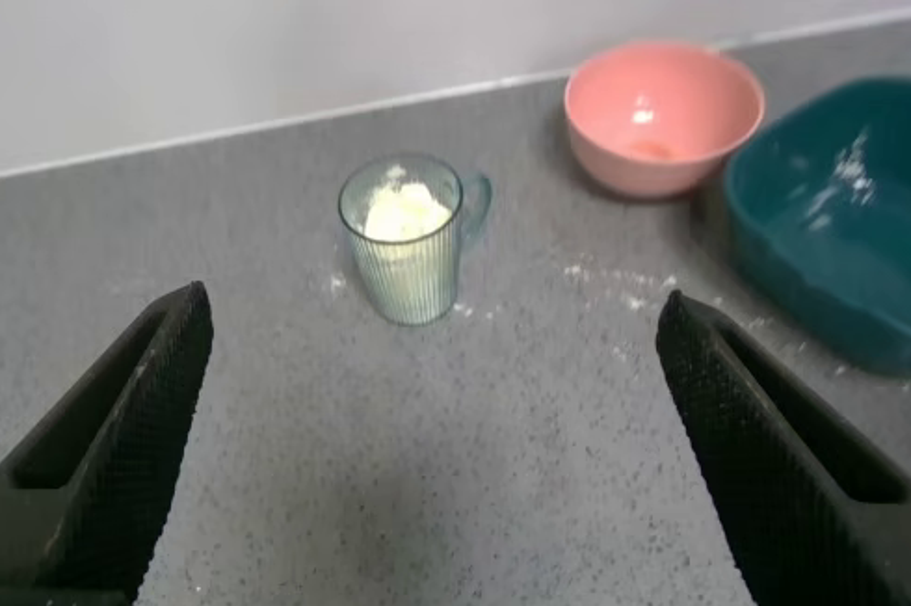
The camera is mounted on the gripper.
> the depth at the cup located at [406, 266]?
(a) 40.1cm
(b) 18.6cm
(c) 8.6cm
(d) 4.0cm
(a) 40.1cm
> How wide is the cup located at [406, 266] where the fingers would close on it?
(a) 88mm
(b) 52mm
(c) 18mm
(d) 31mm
(a) 88mm
